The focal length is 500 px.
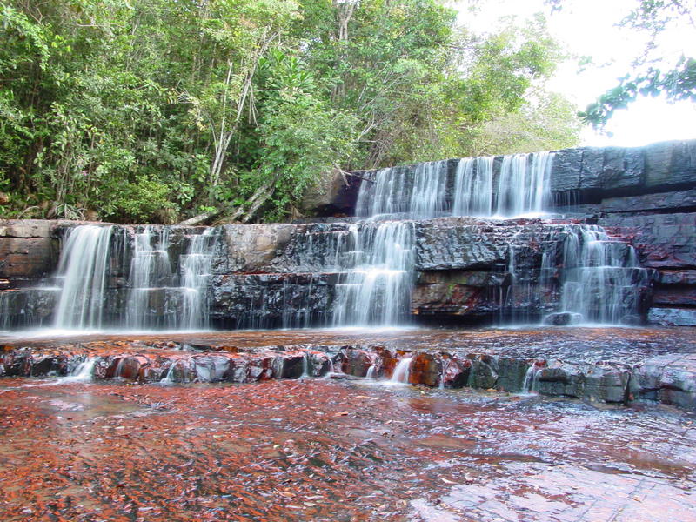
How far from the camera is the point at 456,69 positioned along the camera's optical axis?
744 inches

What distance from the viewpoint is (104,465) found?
2.75 metres

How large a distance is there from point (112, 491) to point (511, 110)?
19.0m

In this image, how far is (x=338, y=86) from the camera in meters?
16.9

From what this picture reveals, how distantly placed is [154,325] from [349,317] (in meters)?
3.60

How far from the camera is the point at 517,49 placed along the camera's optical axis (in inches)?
725

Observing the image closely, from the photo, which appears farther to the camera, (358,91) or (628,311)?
(358,91)

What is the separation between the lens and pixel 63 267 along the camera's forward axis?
970cm

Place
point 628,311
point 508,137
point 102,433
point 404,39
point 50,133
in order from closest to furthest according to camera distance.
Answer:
point 102,433 → point 628,311 → point 50,133 → point 404,39 → point 508,137

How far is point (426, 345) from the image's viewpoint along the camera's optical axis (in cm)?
621

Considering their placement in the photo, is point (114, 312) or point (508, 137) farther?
point (508, 137)

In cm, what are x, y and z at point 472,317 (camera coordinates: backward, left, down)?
(-872, -220, 99)

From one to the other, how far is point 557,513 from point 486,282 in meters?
6.56

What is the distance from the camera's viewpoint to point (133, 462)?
2801 millimetres

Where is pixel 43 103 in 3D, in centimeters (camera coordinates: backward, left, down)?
(-1157, 712, -366)

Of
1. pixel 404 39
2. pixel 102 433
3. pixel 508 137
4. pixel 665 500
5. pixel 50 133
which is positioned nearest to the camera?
pixel 665 500

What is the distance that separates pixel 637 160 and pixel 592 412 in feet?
28.0

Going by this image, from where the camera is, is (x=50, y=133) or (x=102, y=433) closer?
(x=102, y=433)

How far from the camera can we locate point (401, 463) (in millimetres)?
2854

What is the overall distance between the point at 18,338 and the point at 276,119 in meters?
7.87

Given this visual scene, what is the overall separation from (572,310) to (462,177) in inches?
205

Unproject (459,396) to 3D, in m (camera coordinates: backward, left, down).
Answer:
(-4.68, -1.05, 1.28)

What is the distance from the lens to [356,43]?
16688mm
